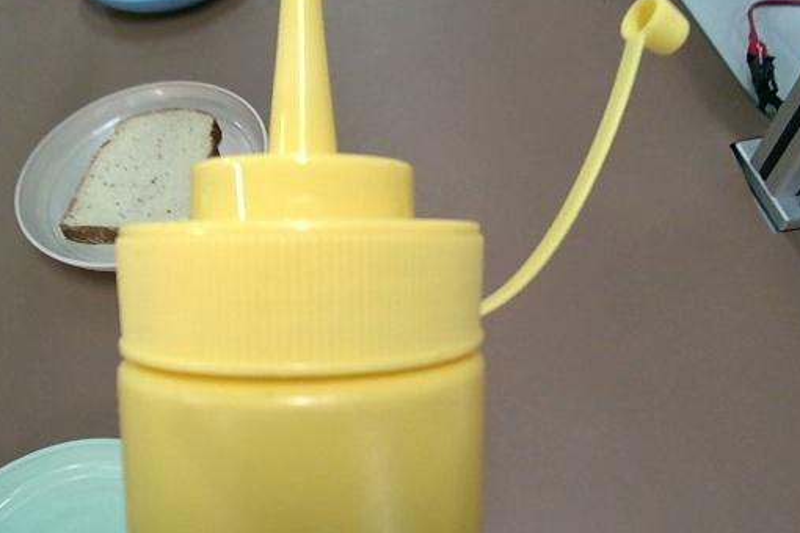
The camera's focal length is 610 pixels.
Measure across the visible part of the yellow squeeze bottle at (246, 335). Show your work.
Real span: about 5.7 cm
Opposite edges: (119, 301), (482, 400)
Span in the image = sqrt((482 - 119)^2 + (400 - 301)^2) = 376 px
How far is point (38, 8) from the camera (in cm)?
65.0
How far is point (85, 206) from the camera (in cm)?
46.0
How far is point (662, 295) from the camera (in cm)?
39.1
